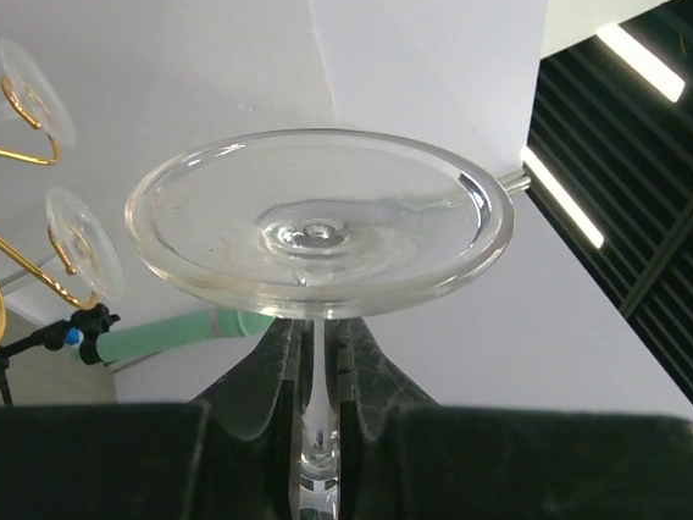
range to point (404, 358): 98 cm
range to point (569, 365): 92 cm
range to point (657, 114): 265 cm
range to point (376, 376): 10 cm
range to point (83, 241): 28 cm
range to point (31, 5): 51 cm
